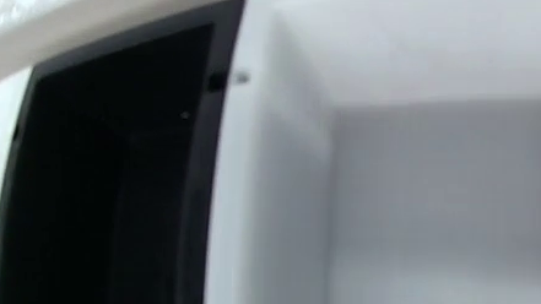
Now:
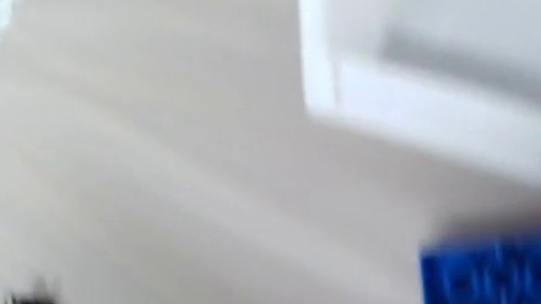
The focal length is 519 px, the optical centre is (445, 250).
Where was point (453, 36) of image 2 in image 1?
out of view
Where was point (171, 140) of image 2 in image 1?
out of view
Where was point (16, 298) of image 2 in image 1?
out of view
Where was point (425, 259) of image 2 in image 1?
out of view
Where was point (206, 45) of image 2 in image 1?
out of view
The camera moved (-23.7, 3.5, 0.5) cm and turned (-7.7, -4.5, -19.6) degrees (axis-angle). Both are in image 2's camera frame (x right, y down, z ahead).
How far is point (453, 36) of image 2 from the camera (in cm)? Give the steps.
Match in image 1: out of view, so can't triangulate
Depth by eye ≈ 23.2 cm
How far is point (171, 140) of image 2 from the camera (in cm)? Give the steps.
Match in image 1: out of view, so can't triangulate
Depth by eye ≈ 25.3 cm
